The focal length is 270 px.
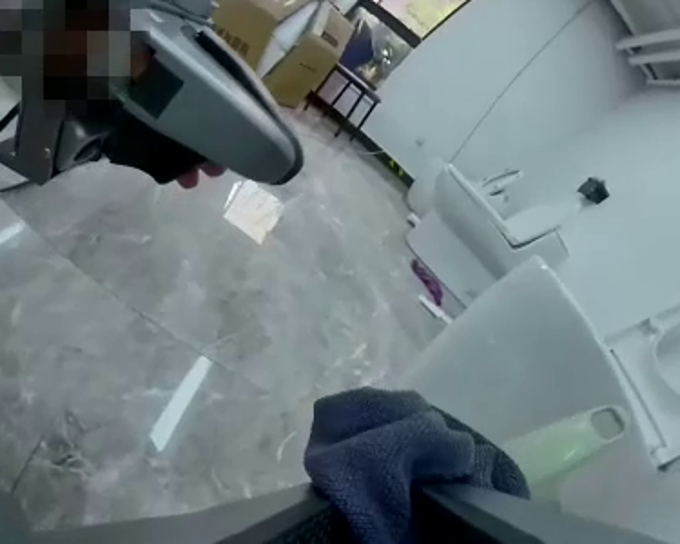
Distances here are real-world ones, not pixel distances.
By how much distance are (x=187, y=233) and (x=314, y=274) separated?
318 mm

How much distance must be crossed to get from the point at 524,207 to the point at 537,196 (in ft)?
0.644

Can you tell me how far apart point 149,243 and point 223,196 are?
284mm

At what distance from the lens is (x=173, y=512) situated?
227 mm

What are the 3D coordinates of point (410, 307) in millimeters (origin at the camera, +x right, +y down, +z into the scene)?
(253, 122, 960)

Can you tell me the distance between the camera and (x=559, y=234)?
3.594ft

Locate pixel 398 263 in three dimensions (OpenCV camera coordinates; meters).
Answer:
(0.243, -0.039, 1.158)

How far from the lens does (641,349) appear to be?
0.420 metres

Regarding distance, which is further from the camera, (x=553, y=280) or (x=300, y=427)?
(x=300, y=427)

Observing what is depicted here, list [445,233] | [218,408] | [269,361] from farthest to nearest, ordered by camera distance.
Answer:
[445,233], [269,361], [218,408]

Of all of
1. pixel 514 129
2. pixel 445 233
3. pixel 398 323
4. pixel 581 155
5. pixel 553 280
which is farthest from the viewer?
pixel 514 129

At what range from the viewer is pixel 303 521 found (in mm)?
57

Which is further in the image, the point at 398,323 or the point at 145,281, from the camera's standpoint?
the point at 398,323

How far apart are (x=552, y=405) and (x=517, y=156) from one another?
2746 mm

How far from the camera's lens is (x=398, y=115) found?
247.8cm

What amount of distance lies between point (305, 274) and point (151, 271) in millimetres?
354

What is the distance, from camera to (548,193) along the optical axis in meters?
1.826

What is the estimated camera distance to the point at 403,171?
2.647 meters

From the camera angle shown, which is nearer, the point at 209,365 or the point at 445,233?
the point at 209,365

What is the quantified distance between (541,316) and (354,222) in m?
0.925

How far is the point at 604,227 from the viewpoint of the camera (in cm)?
113.4

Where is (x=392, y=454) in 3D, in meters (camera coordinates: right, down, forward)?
(0.016, 0.060, 0.076)

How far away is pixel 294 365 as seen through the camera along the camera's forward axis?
0.493 m
